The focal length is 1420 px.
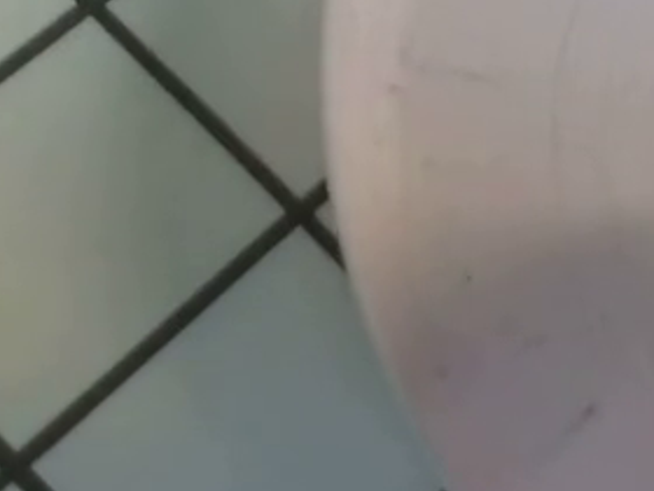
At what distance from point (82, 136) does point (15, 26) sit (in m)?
0.018

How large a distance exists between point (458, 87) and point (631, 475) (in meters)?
0.058

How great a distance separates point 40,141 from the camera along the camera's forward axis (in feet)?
0.630

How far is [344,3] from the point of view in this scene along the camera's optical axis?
19.3 centimetres

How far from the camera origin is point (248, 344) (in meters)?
0.188

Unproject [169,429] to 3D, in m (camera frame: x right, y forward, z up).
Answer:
(-0.020, 0.182, -0.023)

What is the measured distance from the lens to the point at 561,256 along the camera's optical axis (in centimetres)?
19.1

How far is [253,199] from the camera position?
0.639 feet

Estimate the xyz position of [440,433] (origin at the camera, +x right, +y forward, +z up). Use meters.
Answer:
(0.014, 0.178, -0.024)

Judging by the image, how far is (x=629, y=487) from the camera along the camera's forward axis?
18.2 cm

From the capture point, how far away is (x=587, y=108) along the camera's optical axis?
200 mm

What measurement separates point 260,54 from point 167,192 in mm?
25

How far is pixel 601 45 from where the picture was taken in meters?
0.204

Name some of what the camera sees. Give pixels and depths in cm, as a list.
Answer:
- plate (608, 80): 20.2 cm

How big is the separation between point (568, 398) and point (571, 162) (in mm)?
34
